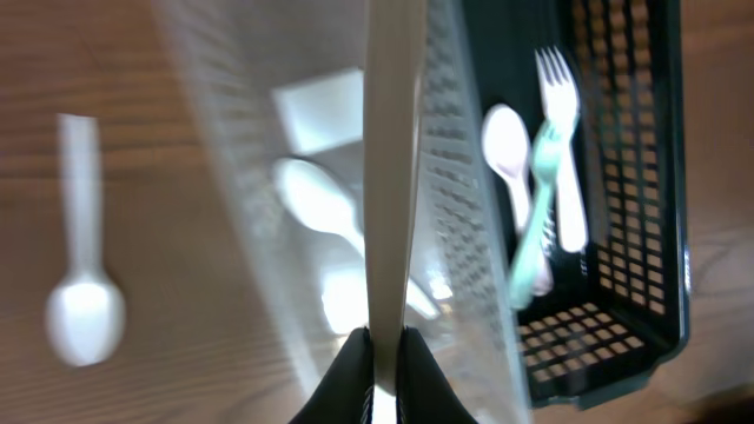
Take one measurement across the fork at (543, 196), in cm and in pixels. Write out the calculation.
Physical size ≈ 17.3 cm
Endpoints: (534, 279), (560, 53)
Size in the image = √((560 − 534)² + (279 − 53)²) = 227 px
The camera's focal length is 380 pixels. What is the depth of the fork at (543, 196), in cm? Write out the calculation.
Depth = focal length × physical size ÷ size in the image = 380 × 17.3 ÷ 227 = 29.0 cm
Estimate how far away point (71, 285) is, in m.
0.255
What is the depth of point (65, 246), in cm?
25.7
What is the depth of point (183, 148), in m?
0.255
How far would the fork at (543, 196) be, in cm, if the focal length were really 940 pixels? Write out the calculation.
Depth = focal length × physical size ÷ size in the image = 940 × 17.3 ÷ 227 = 71.6 cm
